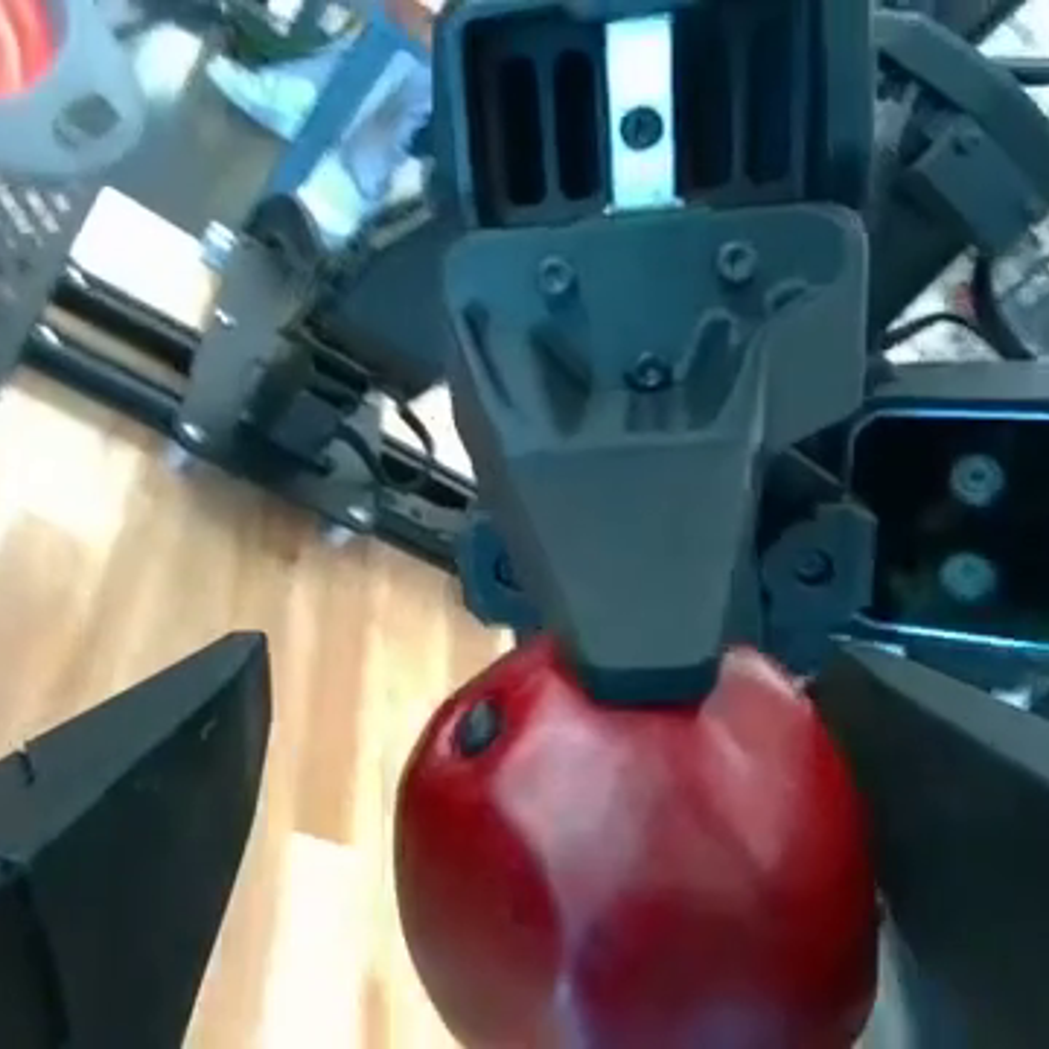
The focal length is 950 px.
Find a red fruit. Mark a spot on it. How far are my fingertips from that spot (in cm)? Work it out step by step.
Where the fingertips would meet: at (548, 697), depth ≈ 11.0 cm
Red fruit: at (639, 878), depth ≈ 8.0 cm
Forward = object depth - fingertip depth = 8.0 - 11.0 = -3.0 cm
Right of the fingertips ≈ 0.5 cm
Down from the fingertips ≈ 1.0 cm
Total distance = sqrt(forward^2 + right^2 + down^2) = sqrt((-3.0)^2 + 0.5^2 + 1.0^2) = 3.2 cm
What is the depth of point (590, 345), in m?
0.135
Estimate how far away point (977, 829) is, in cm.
7.8
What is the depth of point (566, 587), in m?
0.096
